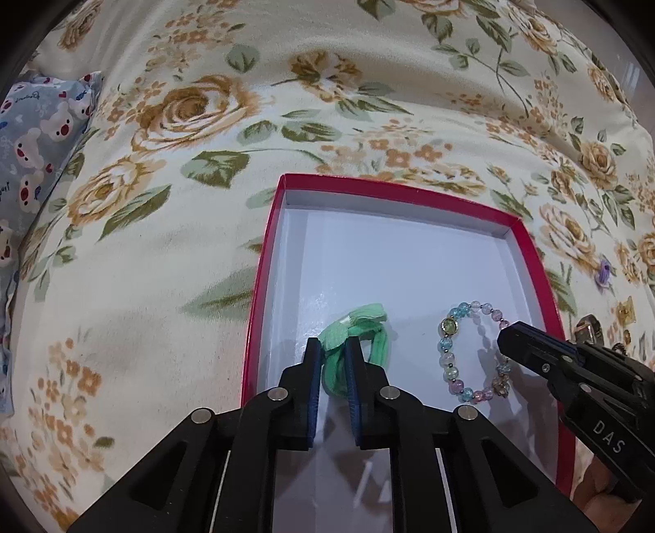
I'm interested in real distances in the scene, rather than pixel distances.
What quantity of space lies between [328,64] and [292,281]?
312mm

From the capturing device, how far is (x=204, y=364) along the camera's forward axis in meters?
0.127

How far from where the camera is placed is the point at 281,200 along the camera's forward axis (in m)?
0.161

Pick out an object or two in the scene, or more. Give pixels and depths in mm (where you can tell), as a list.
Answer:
- shallow red box (261, 267): 125 mm
- green hair tie (368, 324)
- bracelet (450, 328)

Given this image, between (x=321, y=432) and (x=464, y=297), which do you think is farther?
(x=464, y=297)

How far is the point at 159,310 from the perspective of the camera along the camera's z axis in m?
0.145

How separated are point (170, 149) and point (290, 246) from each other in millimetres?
231

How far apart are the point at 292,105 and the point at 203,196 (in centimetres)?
17.4

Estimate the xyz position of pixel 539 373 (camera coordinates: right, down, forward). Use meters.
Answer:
(0.117, 0.052, 0.098)

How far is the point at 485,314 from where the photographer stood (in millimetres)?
158

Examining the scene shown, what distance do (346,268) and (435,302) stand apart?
0.211 ft

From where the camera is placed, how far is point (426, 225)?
0.190 meters

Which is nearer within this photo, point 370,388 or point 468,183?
point 370,388

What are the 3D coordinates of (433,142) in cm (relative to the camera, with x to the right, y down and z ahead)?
(12.9, -17.5, 26.6)

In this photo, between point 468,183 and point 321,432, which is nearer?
point 321,432

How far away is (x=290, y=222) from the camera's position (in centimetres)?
17.3

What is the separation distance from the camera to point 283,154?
0.239m

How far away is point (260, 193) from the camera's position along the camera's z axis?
208 mm
